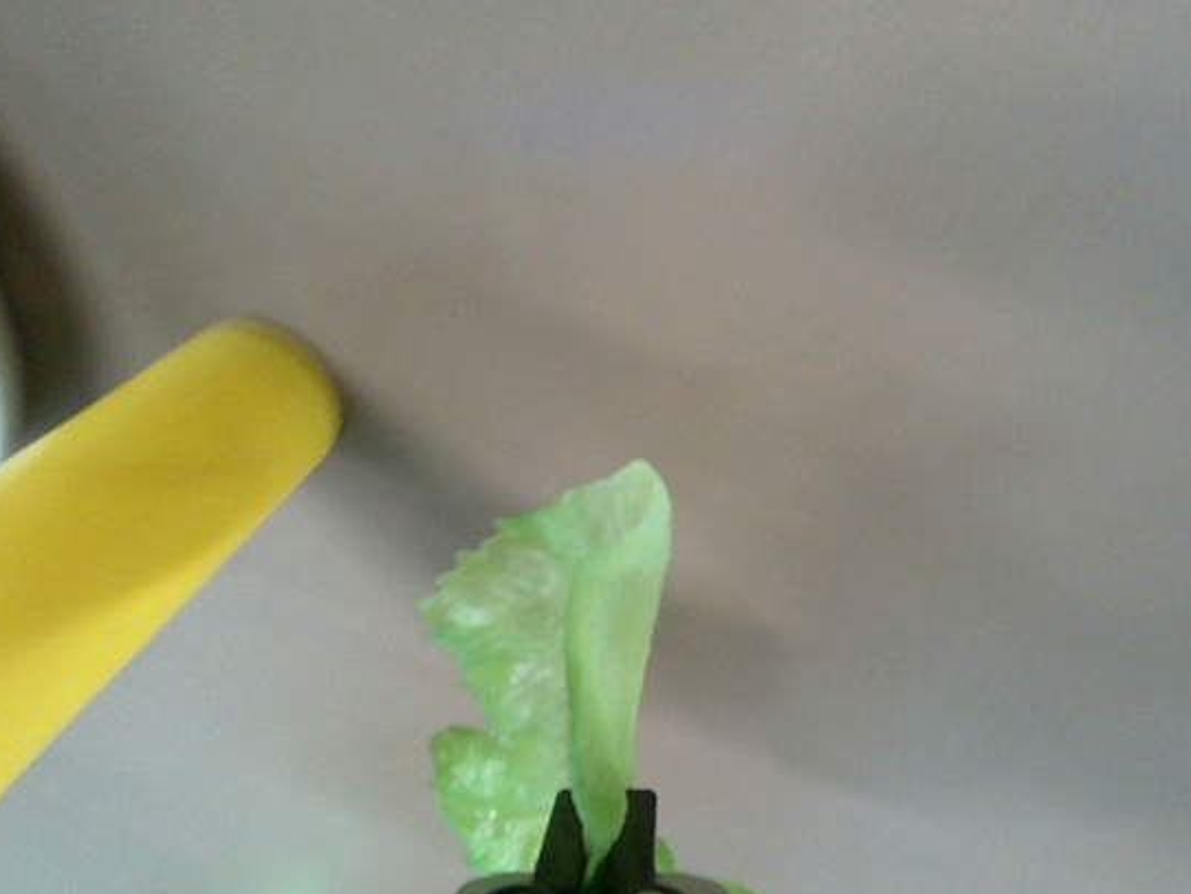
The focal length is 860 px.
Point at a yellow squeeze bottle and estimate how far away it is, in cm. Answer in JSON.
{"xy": [108, 571], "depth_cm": 18.0}
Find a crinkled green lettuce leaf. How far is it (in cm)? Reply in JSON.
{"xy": [573, 641], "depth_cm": 13.4}
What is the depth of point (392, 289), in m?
0.22
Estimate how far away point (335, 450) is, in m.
0.25
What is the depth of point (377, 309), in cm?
22.1
